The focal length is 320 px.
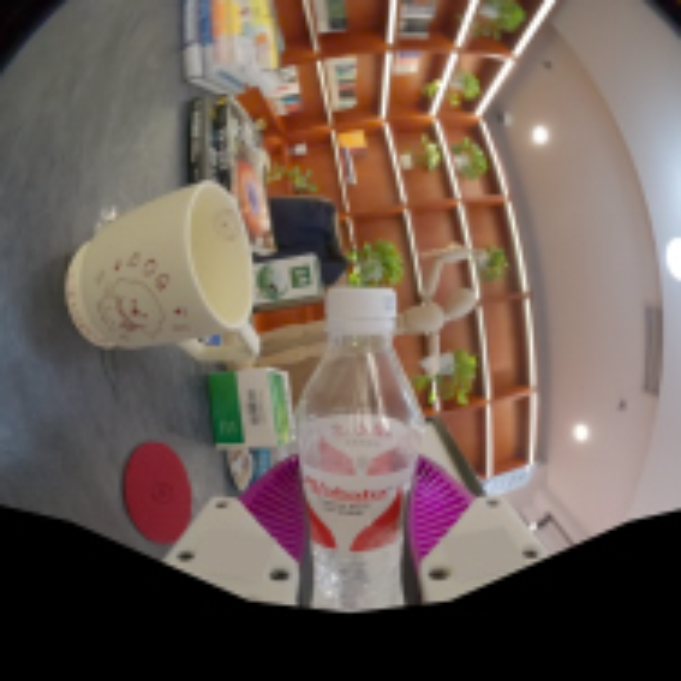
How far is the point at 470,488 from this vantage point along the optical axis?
30.96 inches

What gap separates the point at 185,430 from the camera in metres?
0.269

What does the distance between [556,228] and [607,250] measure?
0.552 metres

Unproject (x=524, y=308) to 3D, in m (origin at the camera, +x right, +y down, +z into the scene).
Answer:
(1.507, -0.254, 2.271)

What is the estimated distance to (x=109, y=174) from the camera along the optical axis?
0.178 m

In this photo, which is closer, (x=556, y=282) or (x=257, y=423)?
(x=257, y=423)

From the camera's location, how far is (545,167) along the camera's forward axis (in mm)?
1665

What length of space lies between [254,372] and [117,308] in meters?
0.196

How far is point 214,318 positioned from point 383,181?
2520mm

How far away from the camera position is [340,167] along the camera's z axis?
2.198 metres

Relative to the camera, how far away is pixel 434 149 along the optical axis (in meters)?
2.055

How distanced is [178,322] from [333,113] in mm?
2614

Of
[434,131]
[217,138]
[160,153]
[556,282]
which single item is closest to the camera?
[160,153]

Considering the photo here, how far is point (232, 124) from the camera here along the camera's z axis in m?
0.346

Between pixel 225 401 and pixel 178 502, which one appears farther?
pixel 225 401

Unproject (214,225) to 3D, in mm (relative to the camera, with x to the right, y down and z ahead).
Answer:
(-85, -76, 189)

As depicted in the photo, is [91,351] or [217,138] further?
[217,138]

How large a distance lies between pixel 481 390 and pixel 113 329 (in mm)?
2693

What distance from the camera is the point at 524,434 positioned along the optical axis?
2.523 m

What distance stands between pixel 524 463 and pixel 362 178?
2940 mm

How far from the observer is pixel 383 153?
2.249 meters

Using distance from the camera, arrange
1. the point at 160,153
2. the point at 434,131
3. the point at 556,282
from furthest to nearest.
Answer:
the point at 434,131, the point at 556,282, the point at 160,153

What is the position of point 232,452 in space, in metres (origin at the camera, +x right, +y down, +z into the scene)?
(-0.130, 0.134, 0.347)
